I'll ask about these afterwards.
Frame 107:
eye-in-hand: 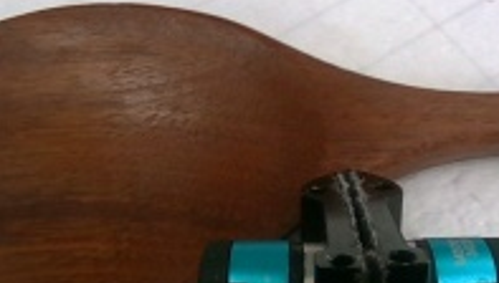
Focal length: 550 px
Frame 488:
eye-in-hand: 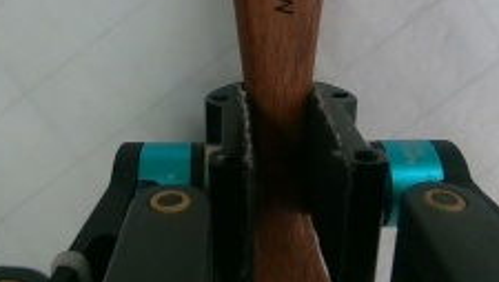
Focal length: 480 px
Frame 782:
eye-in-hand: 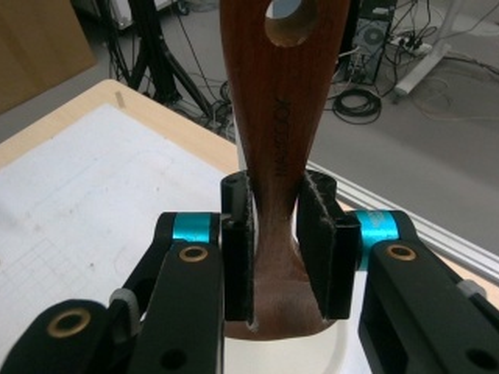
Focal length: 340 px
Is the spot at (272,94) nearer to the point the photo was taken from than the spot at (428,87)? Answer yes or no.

Yes.

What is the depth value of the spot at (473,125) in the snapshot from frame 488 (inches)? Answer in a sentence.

The spot at (473,125) in the snapshot from frame 488 sits 4.5 in from the camera.

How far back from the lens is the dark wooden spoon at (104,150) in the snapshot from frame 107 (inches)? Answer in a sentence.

Looking through the camera, the dark wooden spoon at (104,150) in the snapshot from frame 107 is about 3.8 in away.

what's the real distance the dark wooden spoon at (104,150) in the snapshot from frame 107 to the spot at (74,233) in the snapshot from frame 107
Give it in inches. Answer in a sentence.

As the crow flies, the dark wooden spoon at (104,150) in the snapshot from frame 107 to the spot at (74,233) in the snapshot from frame 107 is 0.8 in.

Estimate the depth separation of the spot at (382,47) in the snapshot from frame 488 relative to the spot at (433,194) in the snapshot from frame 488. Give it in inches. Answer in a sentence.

Behind the spot at (433,194) in the snapshot from frame 488, at a greater camera distance, sits the spot at (382,47) in the snapshot from frame 488, by 1.6 in.

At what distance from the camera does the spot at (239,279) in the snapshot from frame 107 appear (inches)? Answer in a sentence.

In camera coordinates, the spot at (239,279) in the snapshot from frame 107 has a depth of 3.1 in.

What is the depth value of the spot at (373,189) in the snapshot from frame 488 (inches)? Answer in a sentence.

The camera sees the spot at (373,189) in the snapshot from frame 488 at a depth of 2.8 in.

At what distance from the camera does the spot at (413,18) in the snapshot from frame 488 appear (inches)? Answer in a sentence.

From the lens, the spot at (413,18) in the snapshot from frame 488 is about 4.3 in away.

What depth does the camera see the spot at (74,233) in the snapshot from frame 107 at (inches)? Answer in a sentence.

The z-distance from the camera to the spot at (74,233) in the snapshot from frame 107 is 4.1 in.

